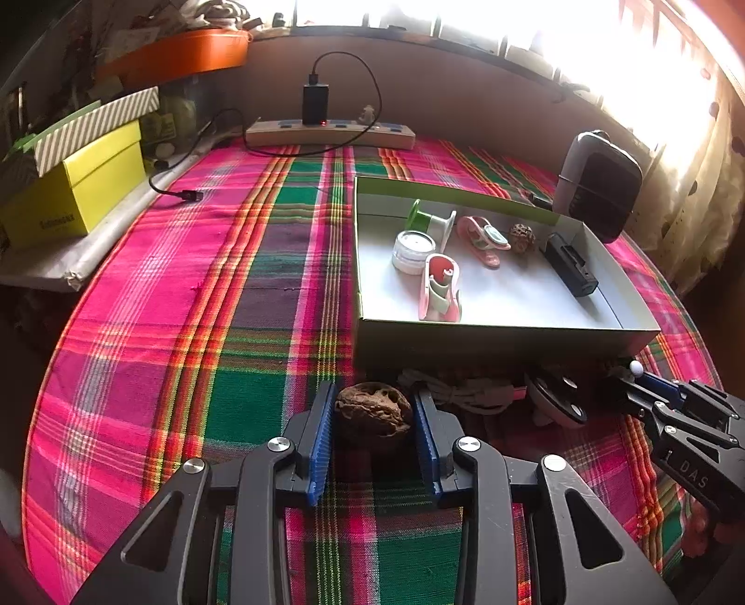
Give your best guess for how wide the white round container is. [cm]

I'd put it at 2.2 cm.

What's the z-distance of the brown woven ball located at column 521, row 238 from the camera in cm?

20.7 cm, roughly.

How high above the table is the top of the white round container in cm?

It reaches 2.1 cm.

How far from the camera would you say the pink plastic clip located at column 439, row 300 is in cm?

Roughly 15.4 cm.

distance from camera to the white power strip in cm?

33.8 cm.

